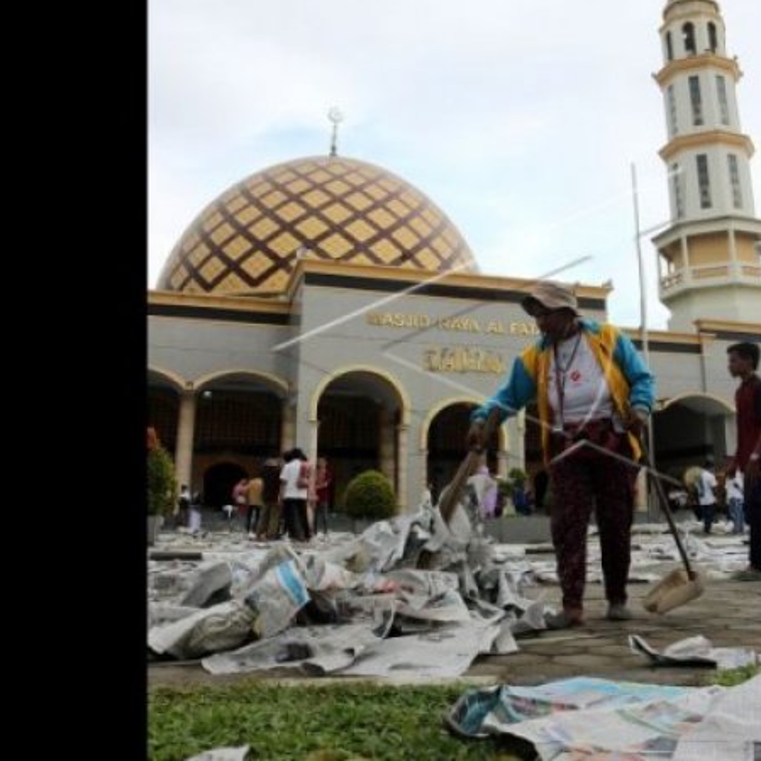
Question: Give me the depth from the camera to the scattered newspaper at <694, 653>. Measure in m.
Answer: Approximately 4.441 meters.

